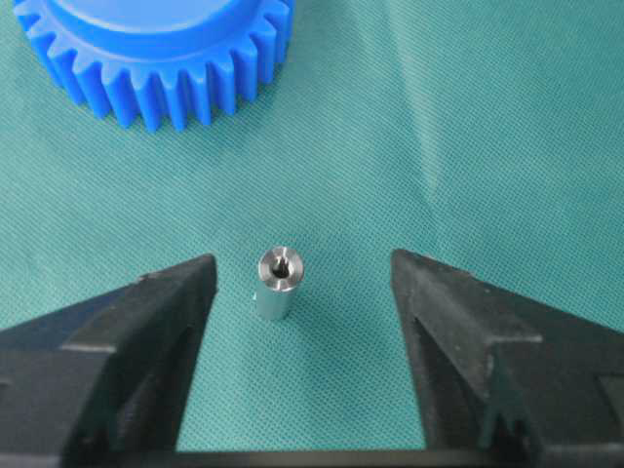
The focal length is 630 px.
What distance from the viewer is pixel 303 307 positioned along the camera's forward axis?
20.2 centimetres

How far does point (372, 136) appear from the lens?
0.223m

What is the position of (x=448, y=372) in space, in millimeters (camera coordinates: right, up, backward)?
(29, -27, -133)

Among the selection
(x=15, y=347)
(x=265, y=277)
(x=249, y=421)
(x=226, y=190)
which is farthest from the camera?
(x=226, y=190)

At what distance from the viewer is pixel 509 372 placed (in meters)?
0.085

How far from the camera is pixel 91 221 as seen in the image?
20.5cm

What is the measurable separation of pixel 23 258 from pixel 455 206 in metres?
0.142

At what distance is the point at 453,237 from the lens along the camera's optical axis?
21.4 cm

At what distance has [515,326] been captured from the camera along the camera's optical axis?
9.6 centimetres

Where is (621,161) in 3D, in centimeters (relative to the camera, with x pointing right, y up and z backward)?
(11.3, 2.9, -22.8)

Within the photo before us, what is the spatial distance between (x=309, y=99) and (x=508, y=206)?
0.079 m

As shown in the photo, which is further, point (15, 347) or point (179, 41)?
point (179, 41)

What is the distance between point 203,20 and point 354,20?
0.071 metres

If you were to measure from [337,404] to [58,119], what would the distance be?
133 mm

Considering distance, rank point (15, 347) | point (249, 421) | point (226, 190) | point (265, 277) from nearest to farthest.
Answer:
point (15, 347) → point (265, 277) → point (249, 421) → point (226, 190)

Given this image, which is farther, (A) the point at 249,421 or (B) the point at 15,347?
(A) the point at 249,421

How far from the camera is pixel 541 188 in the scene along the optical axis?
22.2cm

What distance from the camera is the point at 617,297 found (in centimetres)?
21.2

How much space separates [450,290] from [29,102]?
0.546 ft

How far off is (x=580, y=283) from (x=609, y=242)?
1.9 cm

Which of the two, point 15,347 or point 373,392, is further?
point 373,392

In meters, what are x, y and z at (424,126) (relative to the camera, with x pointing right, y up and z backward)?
(0.042, 0.042, -0.226)

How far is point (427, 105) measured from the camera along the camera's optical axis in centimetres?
22.8
